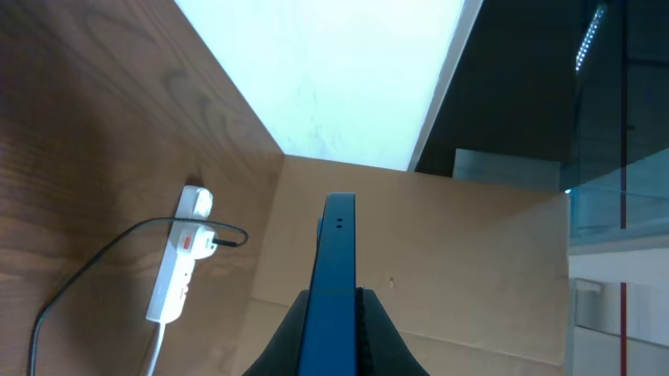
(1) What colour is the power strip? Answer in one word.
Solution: White
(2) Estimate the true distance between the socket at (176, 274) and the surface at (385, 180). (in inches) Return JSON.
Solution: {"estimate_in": 22.9}
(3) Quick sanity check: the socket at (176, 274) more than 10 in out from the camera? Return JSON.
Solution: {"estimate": true}
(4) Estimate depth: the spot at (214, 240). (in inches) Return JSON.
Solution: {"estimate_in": 21.0}
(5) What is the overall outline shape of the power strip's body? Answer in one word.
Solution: Rectangular
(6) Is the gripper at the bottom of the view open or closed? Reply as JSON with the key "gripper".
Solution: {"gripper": "closed"}
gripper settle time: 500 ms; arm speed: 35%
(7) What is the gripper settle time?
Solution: It is 500 ms.
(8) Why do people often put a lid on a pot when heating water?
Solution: A lid keeps the heat in, so the water boils sooner.
